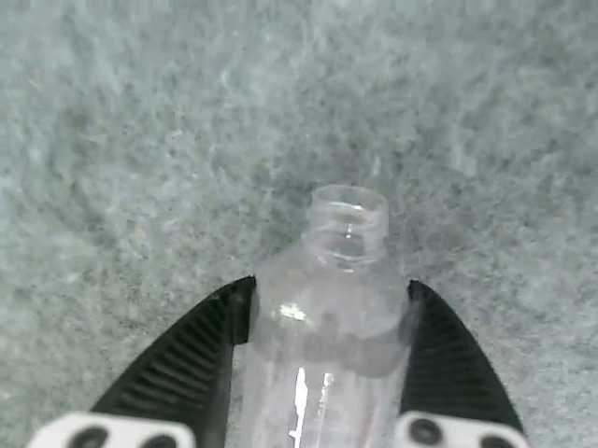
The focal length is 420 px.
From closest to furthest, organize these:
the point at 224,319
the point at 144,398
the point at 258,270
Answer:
the point at 144,398
the point at 224,319
the point at 258,270

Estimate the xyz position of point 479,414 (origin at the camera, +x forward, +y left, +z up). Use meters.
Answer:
(0.080, -0.033, -0.036)

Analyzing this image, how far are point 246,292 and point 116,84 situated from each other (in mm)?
65

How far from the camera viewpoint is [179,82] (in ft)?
0.37

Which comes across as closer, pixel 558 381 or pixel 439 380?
pixel 439 380

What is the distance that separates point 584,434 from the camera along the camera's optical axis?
6.29 inches

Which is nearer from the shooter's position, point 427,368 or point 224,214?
point 427,368

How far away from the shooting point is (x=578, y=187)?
0.405 ft

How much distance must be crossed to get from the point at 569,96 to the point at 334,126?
0.06 metres

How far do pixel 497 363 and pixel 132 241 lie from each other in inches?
5.03

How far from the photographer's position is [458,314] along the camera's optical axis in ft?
0.46

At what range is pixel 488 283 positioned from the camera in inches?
5.31

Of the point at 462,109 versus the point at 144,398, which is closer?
the point at 144,398

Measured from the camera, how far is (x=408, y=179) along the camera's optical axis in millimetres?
122

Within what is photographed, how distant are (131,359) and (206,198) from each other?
65 mm

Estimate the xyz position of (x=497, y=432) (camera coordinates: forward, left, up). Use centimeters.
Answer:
(7.6, -3.4, -3.7)

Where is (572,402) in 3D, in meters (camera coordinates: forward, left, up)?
(0.154, -0.097, -0.065)

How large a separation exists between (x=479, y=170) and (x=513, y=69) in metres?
0.03

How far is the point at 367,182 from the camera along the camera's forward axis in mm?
122

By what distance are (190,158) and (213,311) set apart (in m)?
0.04

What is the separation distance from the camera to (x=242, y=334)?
0.11m

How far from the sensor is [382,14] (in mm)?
107

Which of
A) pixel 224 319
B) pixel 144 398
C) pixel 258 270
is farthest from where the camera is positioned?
pixel 258 270
